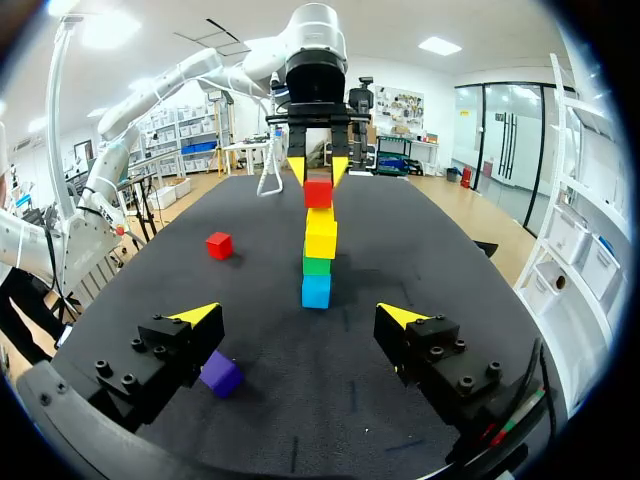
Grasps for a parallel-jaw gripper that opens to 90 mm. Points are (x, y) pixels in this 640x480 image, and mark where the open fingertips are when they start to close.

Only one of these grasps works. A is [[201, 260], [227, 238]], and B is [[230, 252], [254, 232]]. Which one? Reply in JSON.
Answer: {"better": "A", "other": "finger_hits_object"}

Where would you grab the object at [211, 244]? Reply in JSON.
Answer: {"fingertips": [[212, 261], [234, 242]]}

